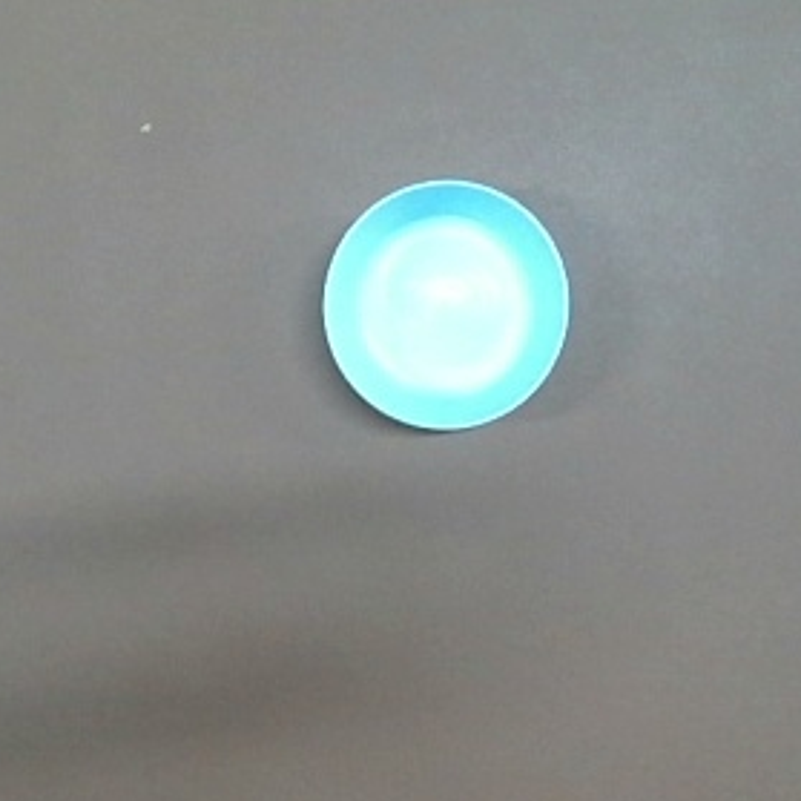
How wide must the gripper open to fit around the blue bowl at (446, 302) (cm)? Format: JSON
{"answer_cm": 12.3}
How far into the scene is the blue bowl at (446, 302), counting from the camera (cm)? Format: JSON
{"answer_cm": 58.3}
